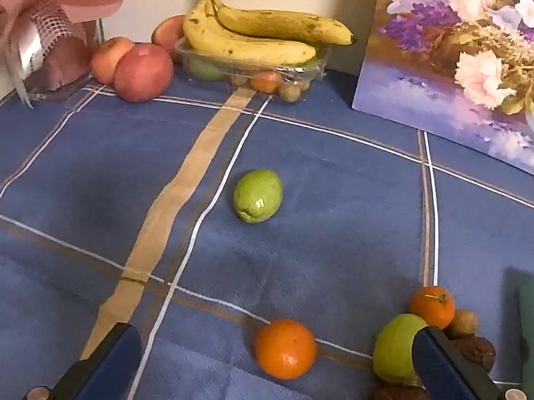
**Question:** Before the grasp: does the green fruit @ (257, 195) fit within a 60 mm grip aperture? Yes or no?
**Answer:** Yes.

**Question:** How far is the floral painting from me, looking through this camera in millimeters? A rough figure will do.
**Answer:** 253 mm.

